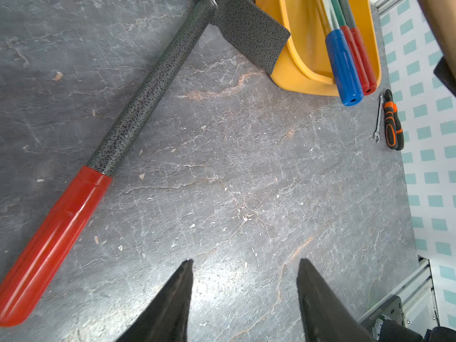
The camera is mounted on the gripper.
Query: Which side of the blue handle is the midpoint between the speckled dark shaft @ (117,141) and the blue handle, right or left?
A. right
B. left
Result: B. left
Query: To push the red grip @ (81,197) toward the spanner, should I put my hand on the right or left side of the red grip, as seen from the camera?
A. right
B. left
Result: B. left
Query: A helper must lay a rope straight from the camera to one object. Which requires the shortest rope, the spanner or the speckled dark shaft?
A. the speckled dark shaft
B. the spanner
Result: A. the speckled dark shaft
Query: To centre the blue handle in a zoomed-in view, which direction should the image itself be dragged, left or right?
A. left
B. right
Result: A. left
Query: Would the red grip be left of centre in a horizontally flipped copy of this image?
A. yes
B. no
Result: B. no
Query: In a Cartesian frame with y pointing up over the image, would subtracting the y of the blue handle from the y of the red grip give a positive or negative number?
A. negative
B. positive
Result: A. negative
